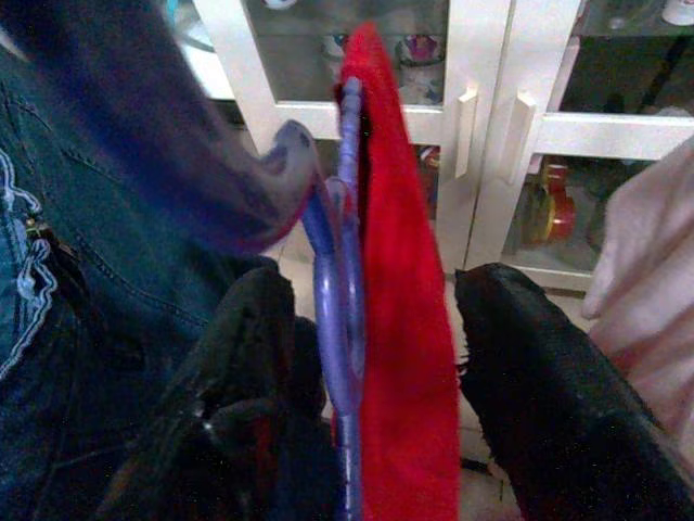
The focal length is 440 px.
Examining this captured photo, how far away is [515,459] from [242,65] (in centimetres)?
62.2

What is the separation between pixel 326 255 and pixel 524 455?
0.045 metres

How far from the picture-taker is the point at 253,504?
0.062 metres

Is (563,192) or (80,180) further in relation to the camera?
(563,192)

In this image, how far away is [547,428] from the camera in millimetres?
62

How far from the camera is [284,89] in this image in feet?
2.131

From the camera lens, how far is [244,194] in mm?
56

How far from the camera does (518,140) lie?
55.1 centimetres

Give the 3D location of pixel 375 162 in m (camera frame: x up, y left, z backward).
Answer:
(0.032, -0.010, -0.151)

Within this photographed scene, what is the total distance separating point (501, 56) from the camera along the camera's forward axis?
18.64 inches

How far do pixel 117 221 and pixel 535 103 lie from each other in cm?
45.4

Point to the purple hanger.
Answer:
[338,272]

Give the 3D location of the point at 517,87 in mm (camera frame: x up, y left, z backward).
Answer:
(190, -195, -497)

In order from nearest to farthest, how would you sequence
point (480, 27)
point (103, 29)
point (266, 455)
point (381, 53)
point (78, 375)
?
point (103, 29) → point (266, 455) → point (381, 53) → point (78, 375) → point (480, 27)

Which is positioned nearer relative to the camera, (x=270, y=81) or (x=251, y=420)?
(x=251, y=420)

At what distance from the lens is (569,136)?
0.551m

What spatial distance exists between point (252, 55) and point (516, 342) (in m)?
0.595

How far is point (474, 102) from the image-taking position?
52.9 cm
